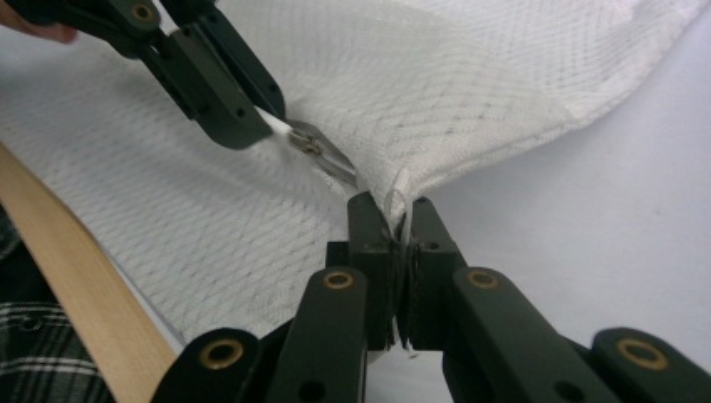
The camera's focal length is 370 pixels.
Question: how far is it the bag at <435, 93> to the point at <49, 69>
[m] Digits only.
Answer: 0.240

Question: Quick sanity check: the bag at <435, 93> more than 0.3m out from the camera? Write 1 for yes and 0 for no.
Answer: 0

Question: Camera distance of the point at <233, 237> in m? Digits only.
Answer: 0.156

Question: Is the point at <272, 185> more in the foreground than the point at <72, 126>? Write 1 for yes and 0 for no.
Answer: 1

Question: What's the depth of the point at <446, 319> in this frame in m? Digits only.
Answer: 0.073

Question: please estimate depth for the point at <576, 135>
[m] Digits only.
Answer: 0.169

Question: 0.06m — is the point at <126, 36> closer than that to the camera? Write 1 for yes and 0 for no.
Answer: 0

